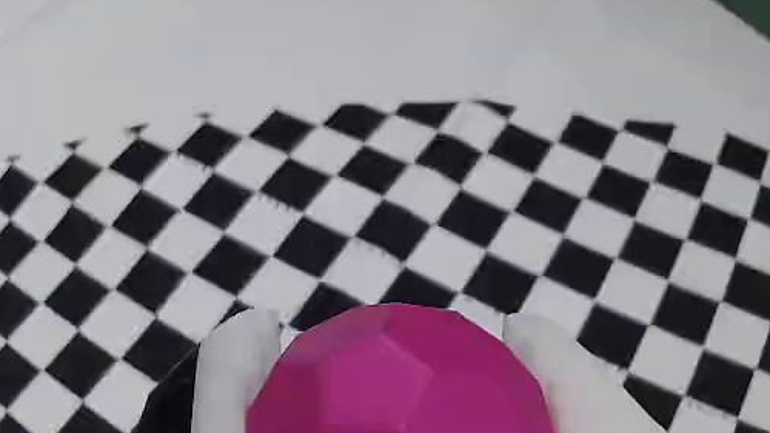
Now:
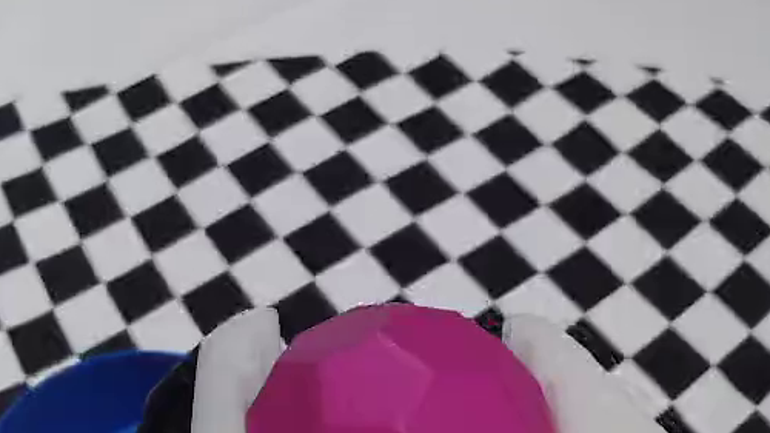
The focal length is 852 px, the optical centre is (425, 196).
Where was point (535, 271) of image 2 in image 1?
[36, 372]
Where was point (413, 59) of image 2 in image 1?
out of view
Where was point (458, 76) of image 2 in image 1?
out of view
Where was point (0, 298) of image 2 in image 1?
out of view
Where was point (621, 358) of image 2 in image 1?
out of view
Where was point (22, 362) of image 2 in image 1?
out of view
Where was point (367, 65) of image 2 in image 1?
out of view
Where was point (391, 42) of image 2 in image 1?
out of view
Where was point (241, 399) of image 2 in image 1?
on the gripper
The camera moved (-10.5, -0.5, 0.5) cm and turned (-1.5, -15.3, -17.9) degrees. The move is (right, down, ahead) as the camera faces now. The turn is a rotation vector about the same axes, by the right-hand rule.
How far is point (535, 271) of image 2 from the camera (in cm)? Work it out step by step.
Same point in image 1: (36, 372)
Lens distortion: too large to triangulate
Depth ≈ 26.8 cm
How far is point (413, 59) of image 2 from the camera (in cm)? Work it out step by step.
Same point in image 1: out of view, so can't triangulate
Depth ≈ 33.0 cm
